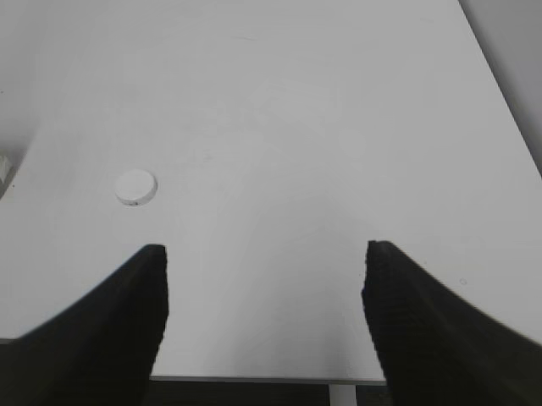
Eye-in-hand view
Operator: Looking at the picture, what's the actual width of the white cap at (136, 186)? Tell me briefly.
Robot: The white cap at (136, 186): about 0.040 m.
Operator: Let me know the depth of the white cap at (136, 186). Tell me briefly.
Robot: It's about 0.409 m away.
